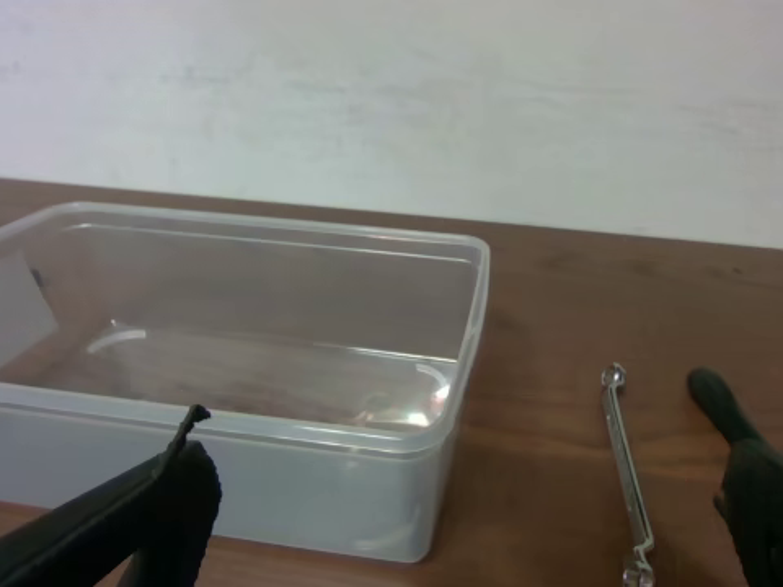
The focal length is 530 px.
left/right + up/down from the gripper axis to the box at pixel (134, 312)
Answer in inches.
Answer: Left 10.0in, down 4.3in.
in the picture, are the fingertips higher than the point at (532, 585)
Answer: Yes.
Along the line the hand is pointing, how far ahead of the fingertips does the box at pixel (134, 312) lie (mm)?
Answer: Around 284mm.
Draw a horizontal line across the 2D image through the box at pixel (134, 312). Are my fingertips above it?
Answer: No.
